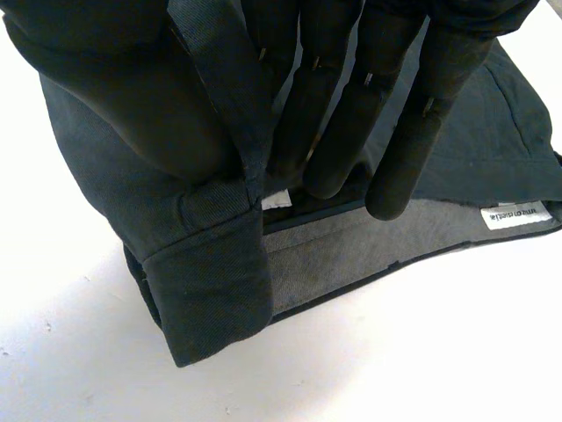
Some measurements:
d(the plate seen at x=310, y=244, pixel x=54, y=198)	not in this picture
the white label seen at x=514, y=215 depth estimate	27.9 centimeters
